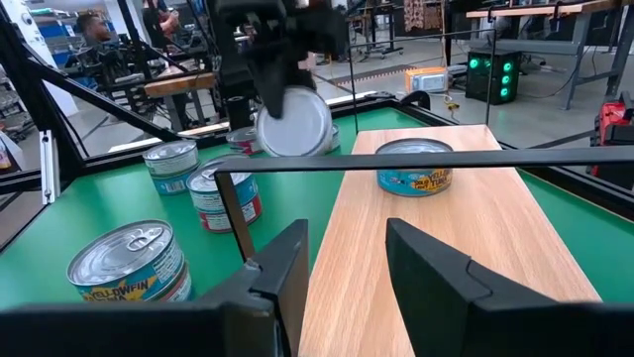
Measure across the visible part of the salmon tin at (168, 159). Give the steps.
Physical size ≈ 7.9 cm
Opposite edges: (147, 164), (197, 153)
Apparent size = √((197 - 147)² + (164 - 153)²) = 51 px
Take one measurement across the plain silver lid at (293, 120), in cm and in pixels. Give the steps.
Physical size ≈ 8.3 cm
Opposite edges: (256, 122), (331, 119)
Apparent size = √((331 - 256)² + (122 - 119)²) = 75 px
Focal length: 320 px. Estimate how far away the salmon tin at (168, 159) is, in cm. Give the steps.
Depth = focal length · physical size / apparent size = 320 · 7.9 / 51 = 49.6 cm
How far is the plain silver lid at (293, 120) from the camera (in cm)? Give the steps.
Depth = focal length · physical size / apparent size = 320 · 8.3 / 75 = 35.4 cm
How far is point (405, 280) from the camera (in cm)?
8.9
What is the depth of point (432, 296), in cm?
7.3
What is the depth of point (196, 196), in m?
0.397
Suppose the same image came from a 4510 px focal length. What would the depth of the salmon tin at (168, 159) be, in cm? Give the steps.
Depth = focal length · physical size / apparent size = 4510 · 7.9 / 51 = 698.6 cm
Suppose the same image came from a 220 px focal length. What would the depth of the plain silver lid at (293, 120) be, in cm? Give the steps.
Depth = focal length · physical size / apparent size = 220 · 8.3 / 75 = 24.3 cm
